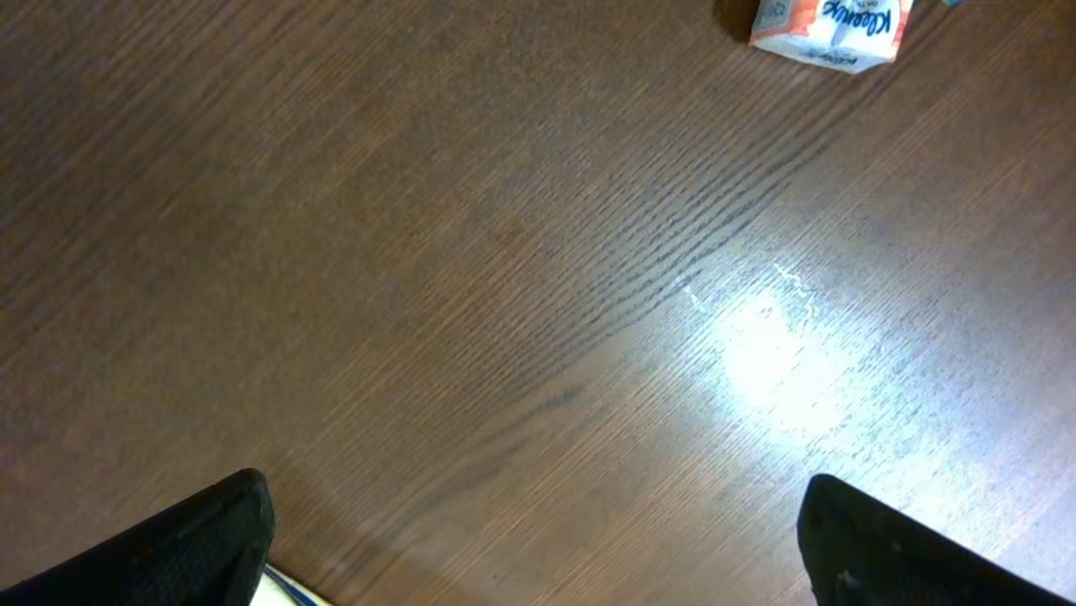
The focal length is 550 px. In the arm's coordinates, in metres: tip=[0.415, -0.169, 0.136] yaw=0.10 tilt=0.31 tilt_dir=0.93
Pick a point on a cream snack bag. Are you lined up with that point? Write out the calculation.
Cream snack bag: pixel (838, 34)
Going straight down, the gripper lands at: (463, 318)
Offset right in the picture ~ 0.140 m
Offset up in the picture ~ 0.111 m
Picture right, in the arm's axes = (cos(yaw), sin(yaw)) = (cos(0.10), sin(0.10)) = (0.995, 0.100)
Picture up, in the arm's axes = (-sin(yaw), cos(yaw)) = (-0.100, 0.995)
Move = offset right * picture right + offset up * picture up = 0.140 * (0.995, 0.100) + 0.111 * (-0.100, 0.995) = (0.128, 0.124) m
Target = tip + move = (0.415, -0.169) + (0.128, 0.124) = (0.543, -0.045) m
Distance to move = sqrt(0.128**2 + 0.124**2) = 0.178 m
Lined up (within 0.02 m)? 0.178 >= 0.02, so no
